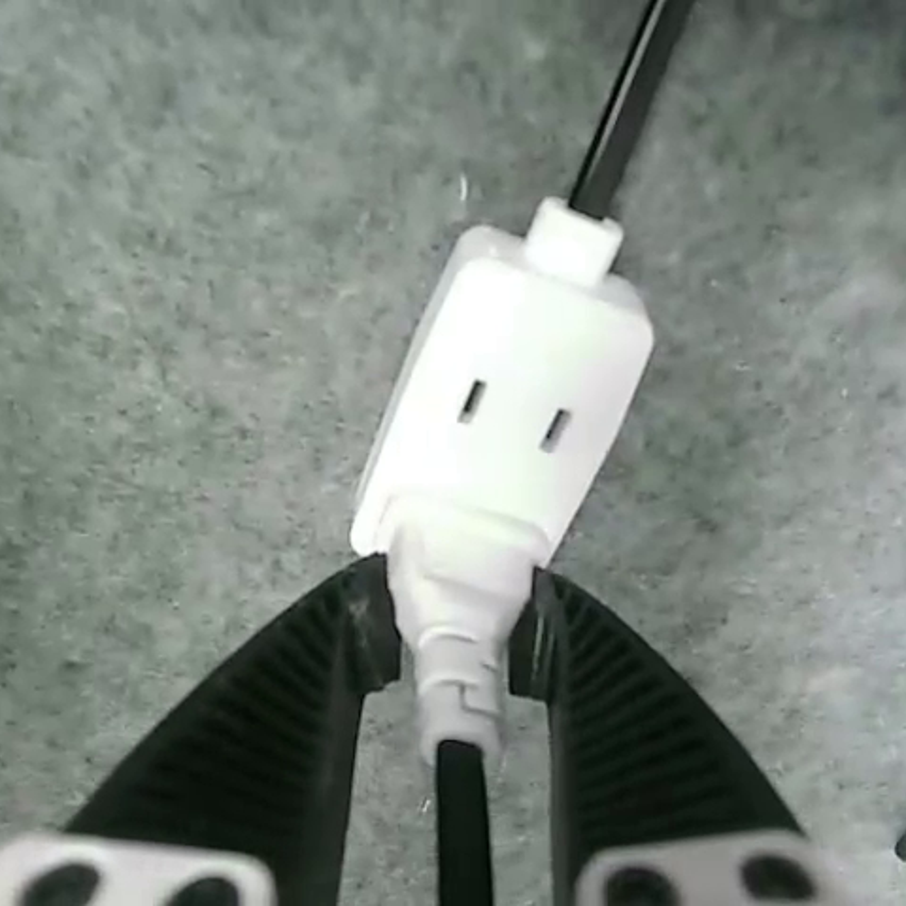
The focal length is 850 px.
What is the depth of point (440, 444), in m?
0.120
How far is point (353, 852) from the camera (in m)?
0.171
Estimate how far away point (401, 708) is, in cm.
15.2
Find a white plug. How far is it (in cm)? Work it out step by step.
Position in the image: (531, 348)
Endpoints: (415, 653), (581, 216)
Size in the image = √((581 - 415)² + (653 - 216)²) = 467 px
Real size ≈ 6.1 cm
Distance = focal length · real size / size in the image = 850 · 6.1 / 467 = 11.1 cm
